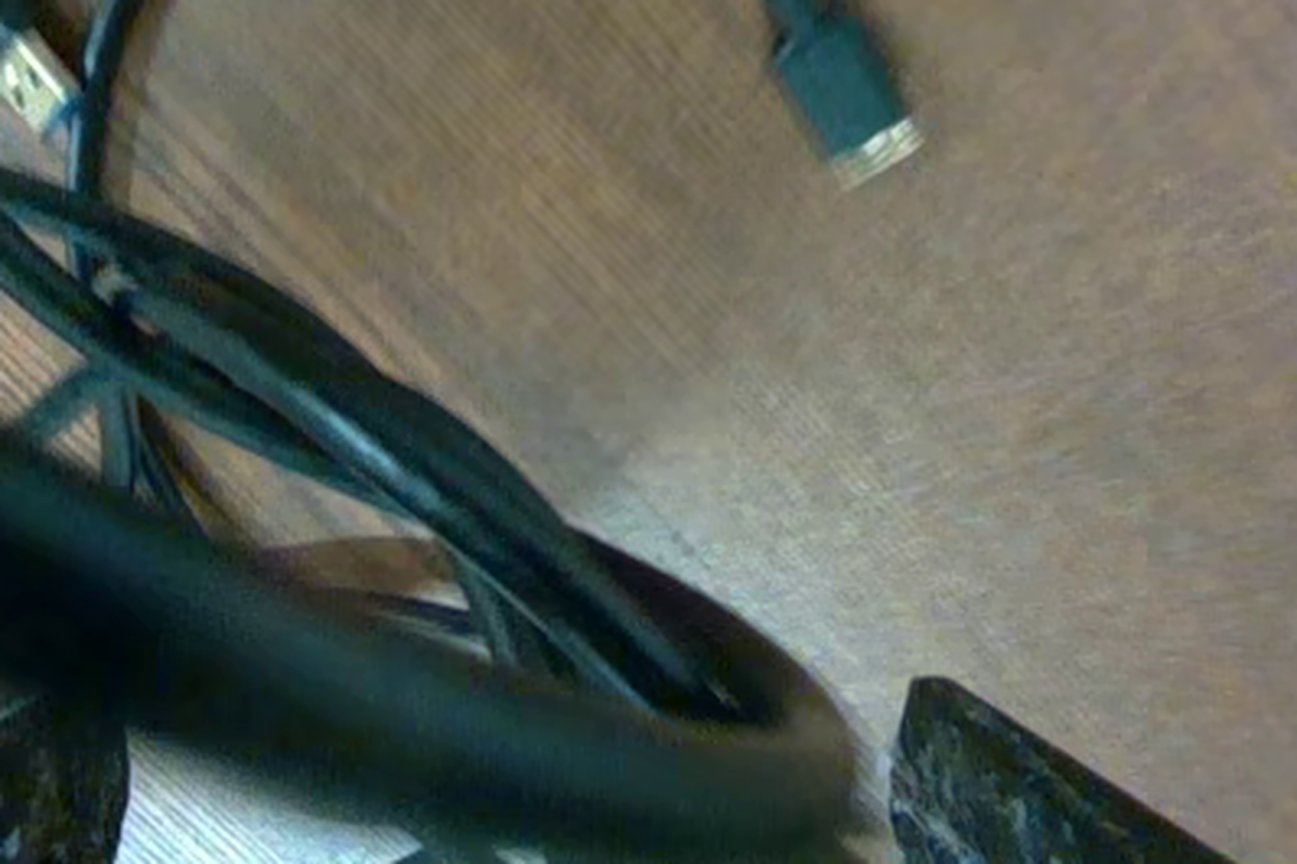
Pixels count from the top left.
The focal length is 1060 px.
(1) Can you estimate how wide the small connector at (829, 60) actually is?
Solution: 0.016 m
